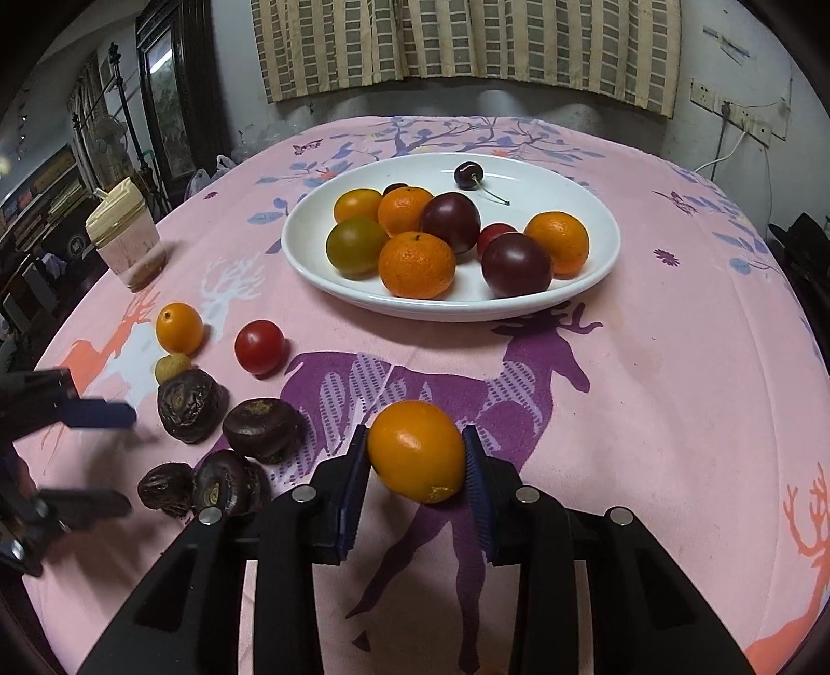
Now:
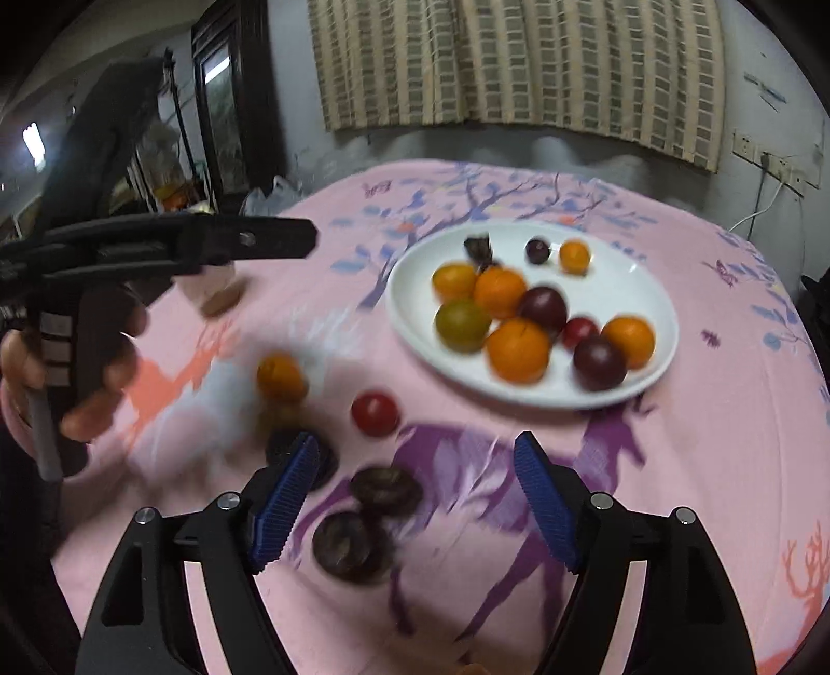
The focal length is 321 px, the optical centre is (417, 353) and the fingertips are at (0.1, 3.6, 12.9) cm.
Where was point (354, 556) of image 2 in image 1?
[223, 503]
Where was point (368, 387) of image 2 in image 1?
[252, 321]
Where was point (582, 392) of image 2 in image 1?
[495, 298]
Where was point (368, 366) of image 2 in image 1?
[264, 304]
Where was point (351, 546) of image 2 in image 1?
[220, 492]
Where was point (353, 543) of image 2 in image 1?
[222, 489]
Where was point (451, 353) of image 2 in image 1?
[348, 277]
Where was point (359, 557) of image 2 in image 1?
[227, 503]
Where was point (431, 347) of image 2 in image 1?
[327, 273]
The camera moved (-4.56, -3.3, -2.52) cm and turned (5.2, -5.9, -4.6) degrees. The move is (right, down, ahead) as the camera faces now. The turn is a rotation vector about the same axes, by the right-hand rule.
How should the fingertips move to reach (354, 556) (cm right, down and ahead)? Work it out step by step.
Same point in image 1: (223, 503)
Lens distortion: too large to triangulate
Estimated depth ≈ 13.3 cm
Right of the camera ≈ -3.1 cm
Down from the camera ≈ 10.0 cm
Offset = (right, down, depth) − fingertips = (-3.1, 10.0, 13.3) − (0.1, 3.6, 12.9) = (-3.2, 6.4, 0.4) cm
Between the fingers? no
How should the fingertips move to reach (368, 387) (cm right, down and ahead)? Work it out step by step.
Same point in image 1: (252, 321)
Lens distortion: too large to triangulate
Estimated depth ≈ 23.1 cm
Right of the camera = (x − centre x) × depth / focal length = (368 − 417) × 23.1 / 321 = -3.5 cm
Down from the camera = (y − centre y) × depth / focal length = (387 − 353) × 23.1 / 321 = 2.4 cm
Offset = (right, down, depth) − fingertips = (-3.5, 2.4, 23.1) − (0.1, 3.6, 12.9) = (-3.6, -1.2, 10.2) cm
Between the fingers? no
